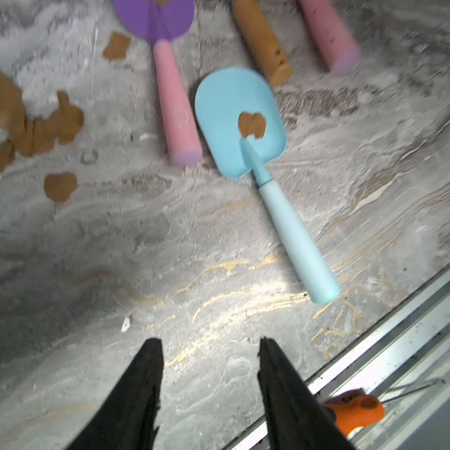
Query: Along the approach direction, how far must the gripper still advance to reach the light blue plastic hand trowel @ [235, 91]?
Result: Around 185 millimetres to go.
Query: Still short of the purple trowel @ [155, 22] after the jaws advance 300 millimetres straight ahead?
Result: no
Query: Tell me whether the light blue plastic hand trowel @ [235, 91] is above or below the gripper axis in the wrist view, and how far.
Result: Around 77 millimetres up, I think.
Query: Left or right of the gripper: the light blue plastic hand trowel @ [235, 91]?
Result: Pretty sure it's right.
